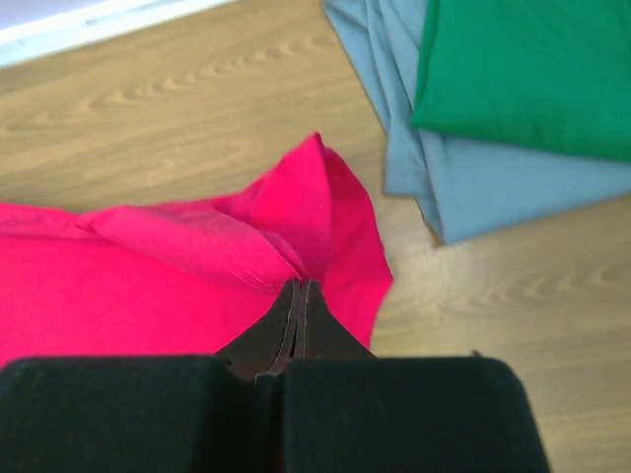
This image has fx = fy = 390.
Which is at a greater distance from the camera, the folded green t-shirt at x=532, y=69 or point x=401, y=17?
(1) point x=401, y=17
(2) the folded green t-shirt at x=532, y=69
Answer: 1
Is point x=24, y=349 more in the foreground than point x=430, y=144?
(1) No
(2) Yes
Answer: 1
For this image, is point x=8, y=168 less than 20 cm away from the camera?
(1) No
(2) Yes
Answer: 1
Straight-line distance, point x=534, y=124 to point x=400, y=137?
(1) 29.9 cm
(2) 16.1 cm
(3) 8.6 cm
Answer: 3
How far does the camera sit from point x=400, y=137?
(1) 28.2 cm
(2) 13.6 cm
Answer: 1
